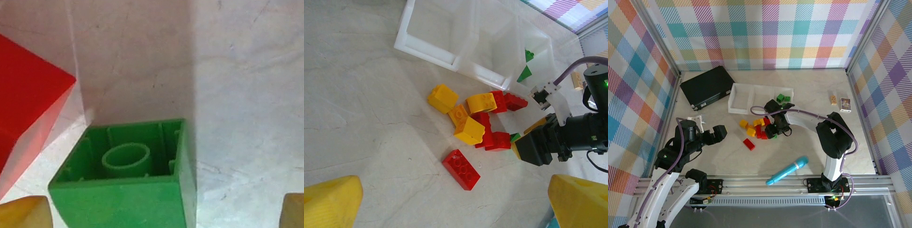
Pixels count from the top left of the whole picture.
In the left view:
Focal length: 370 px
the camera and point x=19, y=126 more than 2 inches apart? Reply YES or NO. YES
Report the depth value at the green lego at x=130, y=201. 3.4 inches
Checking: how far is point x=283, y=137 from my camera right now? 4.3 inches
how far apart point x=210, y=20 and the green lego at x=130, y=201 2.0 inches
depth from camera for point x=210, y=20 3.9 inches
distance from camera to point x=152, y=193? 3.4 inches
How far does point x=3, y=40 lie from the point of view of this shot? 4.2 inches
